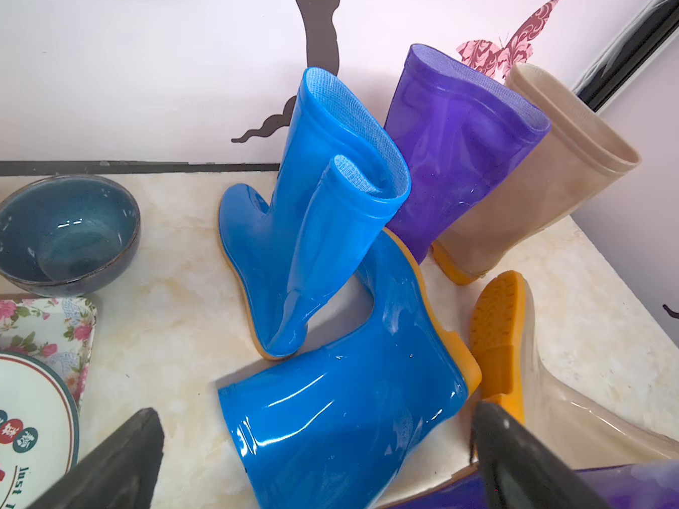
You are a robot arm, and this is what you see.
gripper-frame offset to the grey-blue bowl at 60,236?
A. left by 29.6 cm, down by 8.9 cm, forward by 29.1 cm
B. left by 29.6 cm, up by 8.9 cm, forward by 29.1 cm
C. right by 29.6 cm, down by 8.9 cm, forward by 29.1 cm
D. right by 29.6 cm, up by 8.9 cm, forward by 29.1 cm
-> A.
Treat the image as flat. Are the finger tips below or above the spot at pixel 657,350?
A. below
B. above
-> A.
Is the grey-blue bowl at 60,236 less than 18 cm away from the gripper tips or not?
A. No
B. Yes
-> A.
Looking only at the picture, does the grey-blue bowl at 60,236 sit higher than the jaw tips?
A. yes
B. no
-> A.
